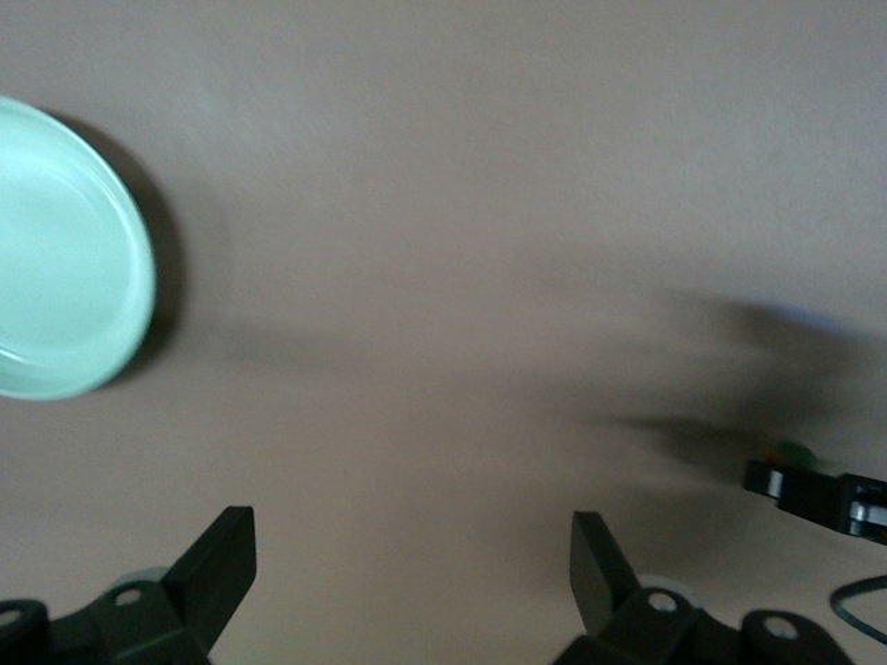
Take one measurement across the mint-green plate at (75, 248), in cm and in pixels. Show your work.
Actual size ≈ 17.4 cm
Edges: (77, 136), (77, 392)
Size in pixels = 392 - 136 = 256 px
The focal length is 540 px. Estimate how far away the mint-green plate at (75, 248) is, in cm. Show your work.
Distance = focal length · actual size / size in pixels = 540 · 17.4 / 256 = 36.7 cm
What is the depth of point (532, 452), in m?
0.41
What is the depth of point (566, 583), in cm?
43.8
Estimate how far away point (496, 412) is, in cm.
39.9
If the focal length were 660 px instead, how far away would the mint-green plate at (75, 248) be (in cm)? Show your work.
Distance = focal length · actual size / size in pixels = 660 · 17.4 / 256 = 44.9 cm
